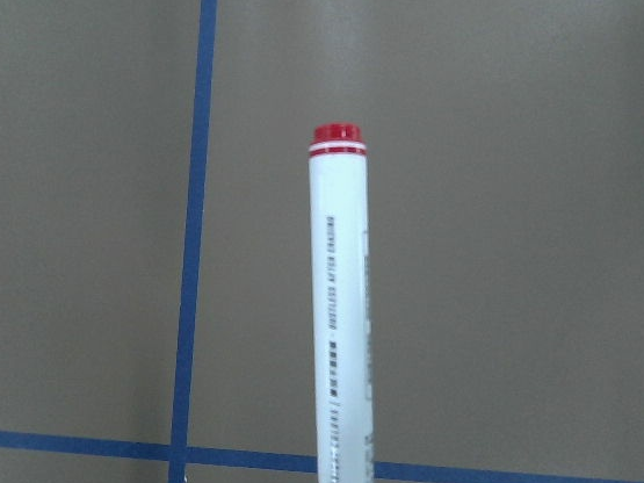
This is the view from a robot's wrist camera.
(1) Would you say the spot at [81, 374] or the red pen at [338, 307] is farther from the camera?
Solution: the spot at [81, 374]
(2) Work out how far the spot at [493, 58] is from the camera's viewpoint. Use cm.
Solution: 33.3 centimeters
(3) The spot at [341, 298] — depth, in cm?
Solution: 12.7 centimeters
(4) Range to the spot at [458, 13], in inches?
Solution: 13.1 inches
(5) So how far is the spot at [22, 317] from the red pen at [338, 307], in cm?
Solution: 28.1 centimeters
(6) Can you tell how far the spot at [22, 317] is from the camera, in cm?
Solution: 33.0 centimeters
